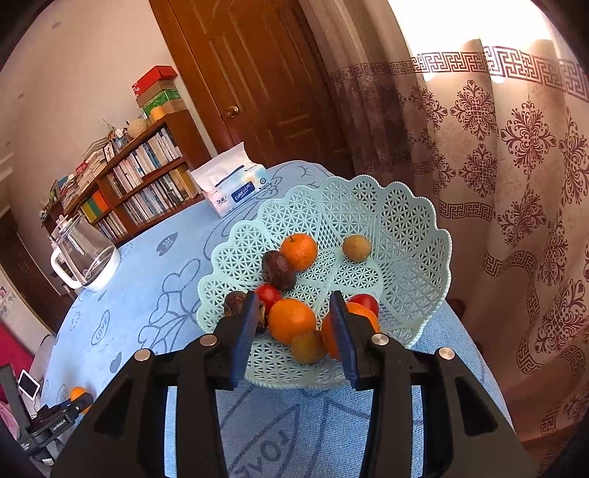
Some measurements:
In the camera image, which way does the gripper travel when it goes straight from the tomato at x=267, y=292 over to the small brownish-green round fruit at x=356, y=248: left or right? right
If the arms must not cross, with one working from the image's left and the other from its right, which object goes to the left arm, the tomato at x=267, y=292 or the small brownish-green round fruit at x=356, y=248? the tomato
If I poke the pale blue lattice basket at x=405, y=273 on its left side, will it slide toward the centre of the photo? no
